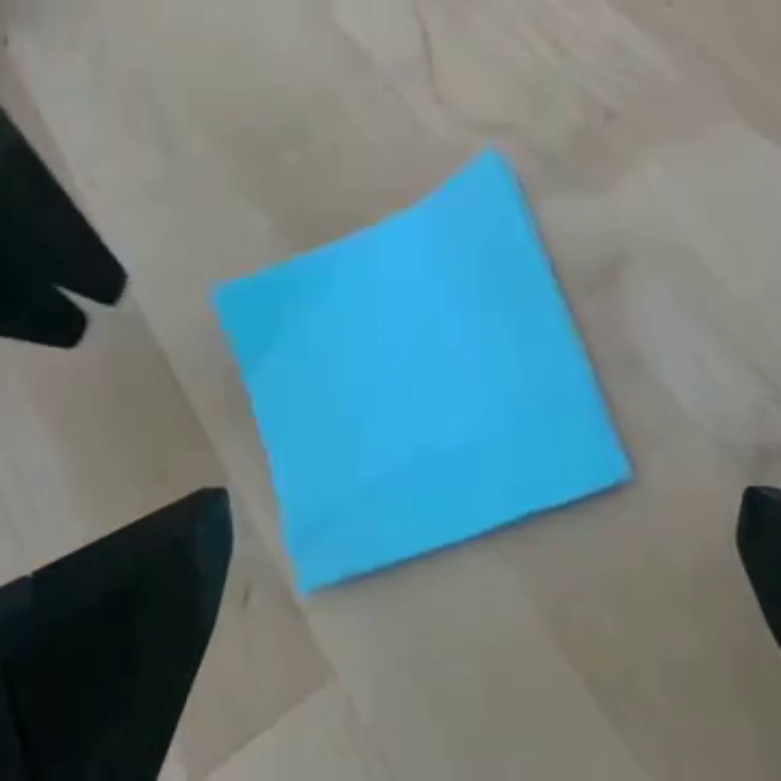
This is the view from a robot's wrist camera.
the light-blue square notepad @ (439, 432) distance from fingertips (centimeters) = 4
